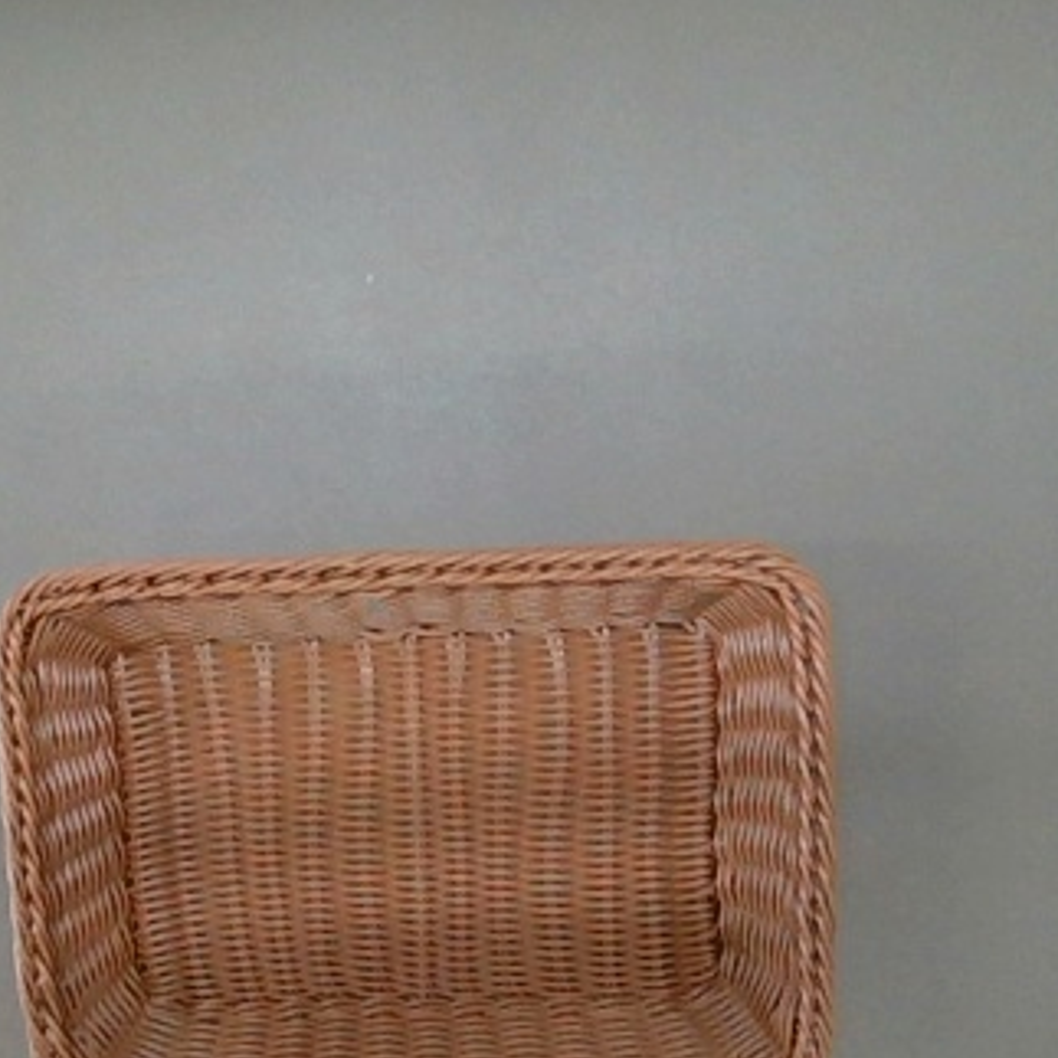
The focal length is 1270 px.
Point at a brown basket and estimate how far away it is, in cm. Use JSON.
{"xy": [450, 836], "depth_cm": 58.4}
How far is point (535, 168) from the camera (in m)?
0.55
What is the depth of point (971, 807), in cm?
57.0
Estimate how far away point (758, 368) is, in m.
0.55
